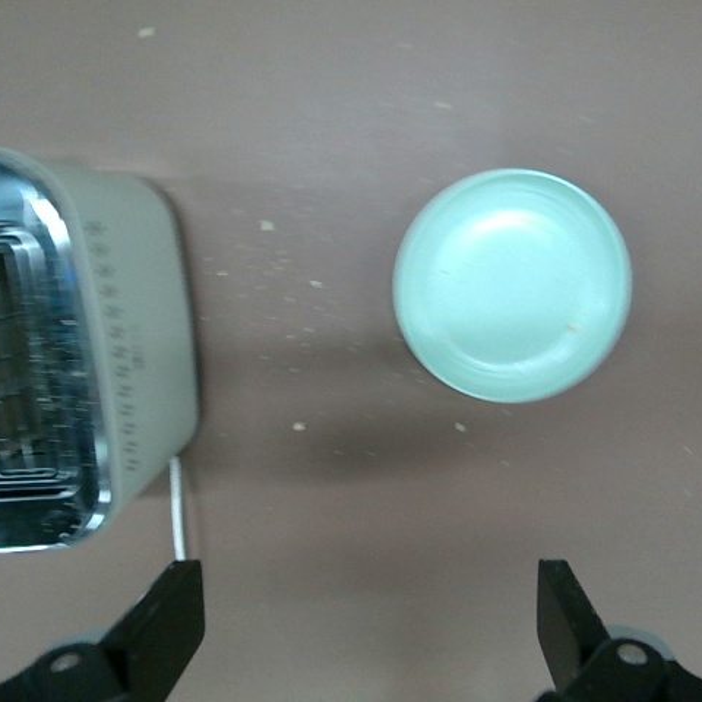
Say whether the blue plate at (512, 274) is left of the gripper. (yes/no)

no

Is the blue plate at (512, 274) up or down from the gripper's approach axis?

up

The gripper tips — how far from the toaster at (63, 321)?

26.2 centimetres

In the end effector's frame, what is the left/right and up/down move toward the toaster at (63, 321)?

left: 18.9 centimetres / up: 6.9 centimetres

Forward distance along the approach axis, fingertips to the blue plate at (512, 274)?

34.6 centimetres

